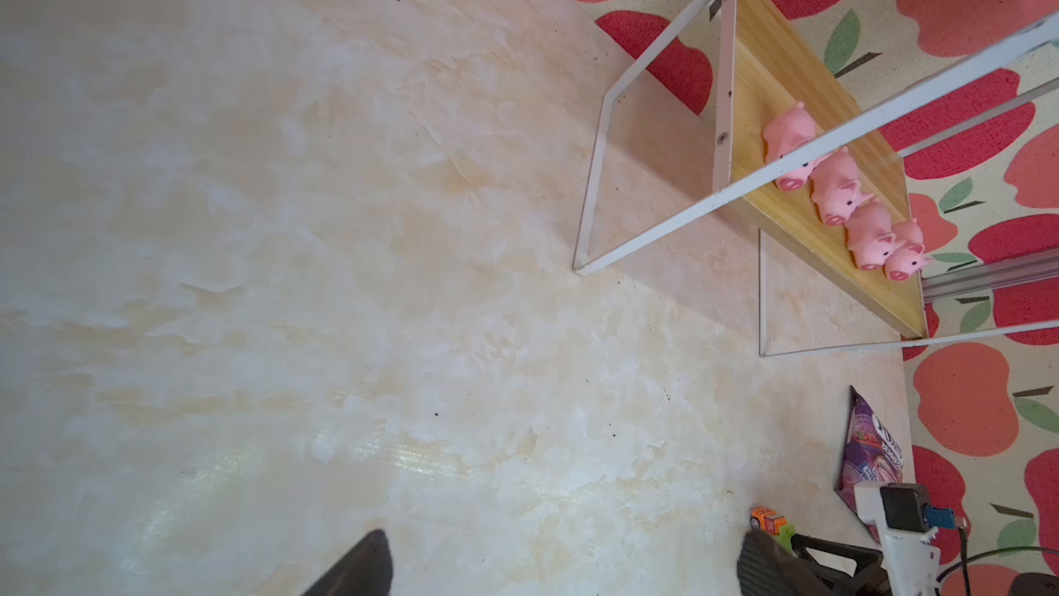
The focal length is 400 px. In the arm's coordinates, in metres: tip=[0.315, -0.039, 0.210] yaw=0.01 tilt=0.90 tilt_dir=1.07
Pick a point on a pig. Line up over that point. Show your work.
Pig: pixel (839, 196)
Going straight down, the gripper lands at: (397, 484)
Error right in the image ≈ 0.239 m
Error up in the image ≈ 0.176 m
Image right, in the arm's axes = (cos(yaw), sin(yaw)) = (cos(0.01), sin(0.01)) = (1.000, 0.010)
Image up, in the arm's axes = (-sin(yaw), cos(yaw)) = (-0.010, 1.000)
Move = error right × image right + error up × image up = 0.239 × (1.000, 0.010) + 0.176 × (-0.010, 1.000) = (0.237, 0.178) m
New position = tip + move = (0.315, -0.039) + (0.237, 0.178) = (0.552, 0.139) m
Length of the move = √(0.237² + 0.178²) = 0.296 m
Lined up before moving (within 0.02 m)? 0.296 ≥ 0.02, so no
